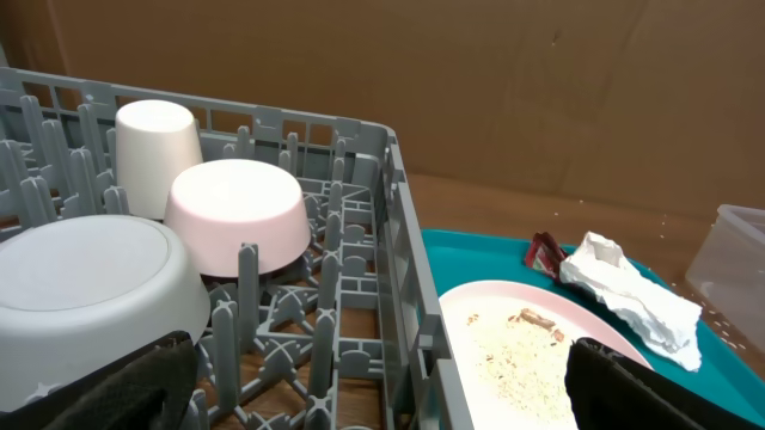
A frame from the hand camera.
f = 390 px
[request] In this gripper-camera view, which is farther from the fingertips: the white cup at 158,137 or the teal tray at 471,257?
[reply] the teal tray
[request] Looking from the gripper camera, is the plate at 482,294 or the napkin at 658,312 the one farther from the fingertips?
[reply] the napkin
